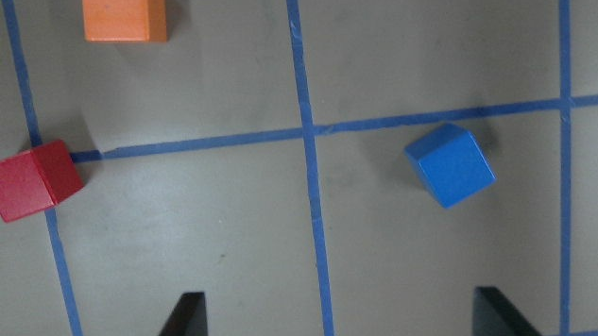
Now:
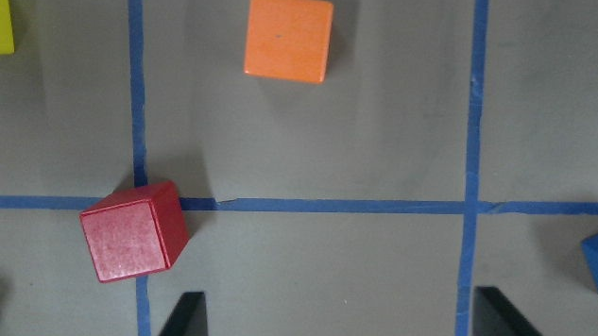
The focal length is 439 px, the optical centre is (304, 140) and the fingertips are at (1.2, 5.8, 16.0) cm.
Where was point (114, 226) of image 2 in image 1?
[9, 176]
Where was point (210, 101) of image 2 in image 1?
[81, 69]
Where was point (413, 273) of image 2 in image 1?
[271, 191]
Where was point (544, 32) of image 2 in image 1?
out of view
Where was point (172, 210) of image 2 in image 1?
[61, 161]
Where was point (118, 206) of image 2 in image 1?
[9, 160]
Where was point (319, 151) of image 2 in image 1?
[177, 100]
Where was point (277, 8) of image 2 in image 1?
out of view
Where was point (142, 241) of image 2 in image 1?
[33, 186]
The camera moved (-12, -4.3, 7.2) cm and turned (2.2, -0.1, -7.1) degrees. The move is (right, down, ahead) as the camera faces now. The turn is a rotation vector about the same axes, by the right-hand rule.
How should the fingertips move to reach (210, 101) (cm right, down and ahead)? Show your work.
Same point in image 1: (81, 69)
Lens distortion: small
Without the rotation = (81, 69) rotated by (-2.2, 0.1, 7.1) degrees = (93, 60)
Disparity in x = 93 − 210 = -117 px
Pixels from centre = 93 − 304 = -211 px
Depth = (focal length × move right − pixels from centre × move ahead) ÷ disparity = (439 × (-12) − (-211) × 7.2) ÷ (-117) = (-5268 − (-1519.2)) ÷ (-117) = -3748.8 ÷ (-117) = 32.0 cm
Right of the camera = (x − centre x) × depth ÷ focal length = (210 − 304) × 32.0 ÷ 439 = -6.9 cm
Down from the camera = (y − centre y) × depth ÷ focal length = (101 − 140) × 32.0 ÷ 439 = -2.8 cm
Offset = (right, down, depth) − fingertips = (-6.9, -2.8, 32.0) − (1.2, 5.8, 16.0) = (-8.1, -8.6, 16.0) cm
Between the fingers? no
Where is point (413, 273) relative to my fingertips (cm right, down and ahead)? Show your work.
Same point in image 1: (271, 191)
Lens distortion: small
Without the rotation = (271, 191) rotated by (-2.2, 0.1, 7.1) degrees = (264, 204)
Disparity in x = 264 − 413 = -149 px
Pixels from centre = 264 − 304 = -40 px
Depth = (focal length × move right − pixels from centre × move ahead) ÷ disparity = (439 × (-12) − (-40) × 7.2) ÷ (-149) = (-5268 − (-288)) ÷ (-149) = -4980 ÷ (-149) = 33.4 cm
Right of the camera = (x − centre x) × depth ÷ focal length = (413 − 304) × 33.4 ÷ 439 = 8.3 cm
Down from the camera = (y − centre y) × depth ÷ focal length = (273 − 140) × 33.4 ÷ 439 = 10.1 cm
Offset = (right, down, depth) − fingertips = (8.3, 10.1, 33.4) − (1.2, 5.8, 16.0) = (7.1, 4.3, 17.4) cm
Between the fingers? no
